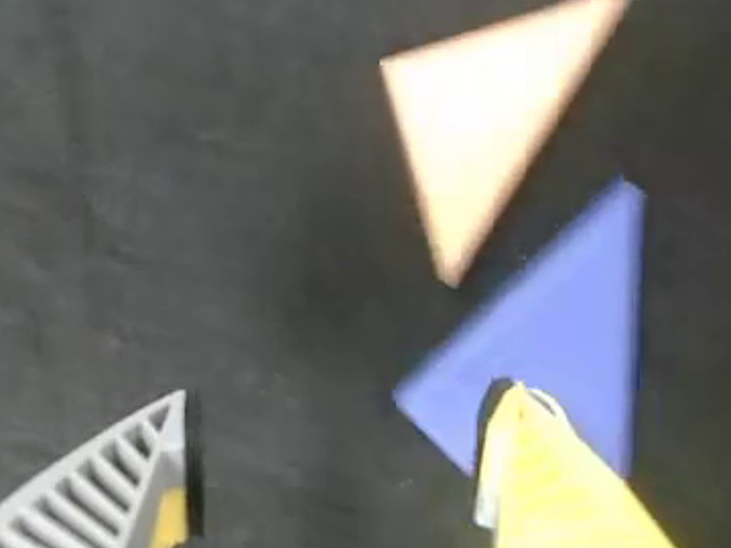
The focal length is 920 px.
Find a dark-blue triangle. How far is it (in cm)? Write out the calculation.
Pixel: (551, 323)
Edge pixels: (506, 285), (633, 417)
Apparent size = √((633 - 506)² + (417 - 285)²) = 183 px
Actual size ≈ 2.8 cm
Depth = focal length · actual size / apparent size = 920 · 2.8 / 183 = 14.1 cm
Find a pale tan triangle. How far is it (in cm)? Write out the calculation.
Pixel: (490, 110)
Edge pixels: (397, 53), (542, 143)
Apparent size = √((542 - 397)² + (143 - 53)²) = 171 px
Actual size ≈ 2.5 cm
Depth = focal length · actual size / apparent size = 920 · 2.5 / 171 = 13.5 cm
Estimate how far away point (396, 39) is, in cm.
13.8
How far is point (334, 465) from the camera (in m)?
0.147
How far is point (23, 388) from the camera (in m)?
0.152
